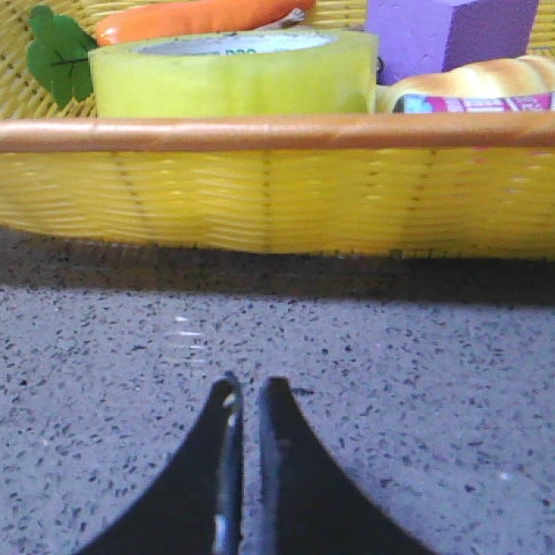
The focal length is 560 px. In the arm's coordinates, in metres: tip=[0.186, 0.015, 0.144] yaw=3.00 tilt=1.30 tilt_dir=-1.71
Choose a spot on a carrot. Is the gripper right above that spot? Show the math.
Carrot: pixel (204, 17)
Going straight down, the gripper lands at: (255, 521)
Offset right in the image ≈ -0.015 m
Offset up in the image ≈ 0.284 m
Image right, in the arm's axes = (cos(yaw), sin(yaw)) = (cos(3.00), sin(3.00)) = (-0.990, 0.141)
Image up, in the arm's axes = (-sin(yaw), cos(yaw)) = (-0.141, -0.990)
Move = offset right × image right + offset up × image up = -0.015 × (-0.990, 0.141) + 0.284 × (-0.141, -0.990) = (-0.025, -0.283) m
Target = tip + move = (0.186, 0.015) + (-0.025, -0.283) = (0.161, -0.268) m
Distance to move = √((-0.025)² + (-0.283)²) = 0.284 m
Lined up (within 0.02 m)? 0.284 ≥ 0.02, so no
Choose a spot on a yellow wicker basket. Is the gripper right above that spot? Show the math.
Yellow wicker basket: pixel (239, 198)
Going straight down, the gripper lands at: (255, 521)
Offset right in the image ≈ 0.002 m
Offset up in the image ≈ 0.080 m
Image right, in the arm's axes = (cos(yaw), sin(yaw)) = (cos(3.00), sin(3.00)) = (-0.990, 0.141)
Image up, in the arm's axes = (-sin(yaw), cos(yaw)) = (-0.141, -0.990)
Move = offset right × image right + offset up × image up = 0.002 × (-0.990, 0.141) + 0.080 × (-0.141, -0.990) = (-0.013, -0.079) m
Target = tip + move = (0.186, 0.015) + (-0.013, -0.079) = (0.173, -0.064) m
Distance to move = √((-0.013)² + (-0.079)²) = 0.080 m
Lined up (within 0.02 m)? 0.080 ≥ 0.02, so no
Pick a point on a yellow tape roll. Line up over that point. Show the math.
Yellow tape roll: pixel (231, 71)
Going straight down, the gripper lands at: (255, 521)
Offset right in the image ≈ 0.002 m
Offset up in the image ≈ 0.109 m
Image right, in the arm's axes = (cos(yaw), sin(yaw)) = (cos(3.00), sin(3.00)) = (-0.990, 0.141)
Image up, in the arm's axes = (-sin(yaw), cos(yaw)) = (-0.141, -0.990)
Move = offset right × image right + offset up × image up = 0.002 × (-0.990, 0.141) + 0.109 × (-0.141, -0.990) = (-0.017, -0.108) m
Target = tip + move = (0.186, 0.015) + (-0.017, -0.108) = (0.169, -0.093) m
Distance to move = √((-0.017)² + (-0.108)²) = 0.109 m
Lined up to begin with (within 0.02 m)? 0.109 ≥ 0.02, so no
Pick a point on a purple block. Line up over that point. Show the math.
Purple block: pixel (448, 29)
Going straight down, the gripper lands at: (255, 521)
Offset right in the image ≈ 0.102 m
Offset up in the image ≈ 0.201 m
Image right, in the arm's axes = (cos(yaw), sin(yaw)) = (cos(3.00), sin(3.00)) = (-0.990, 0.141)
Image up, in the arm's axes = (-sin(yaw), cos(yaw)) = (-0.141, -0.990)
Move = offset right × image right + offset up × image up = 0.102 × (-0.990, 0.141) + 0.201 × (-0.141, -0.990) = (-0.129, -0.185) m
Target = tip + move = (0.186, 0.015) + (-0.129, -0.185) = (0.057, -0.170) m
Distance to move = √((-0.129)² + (-0.185)²) = 0.226 m
Lined up to begin with (within 0.02 m)? 0.226 ≥ 0.02, so no
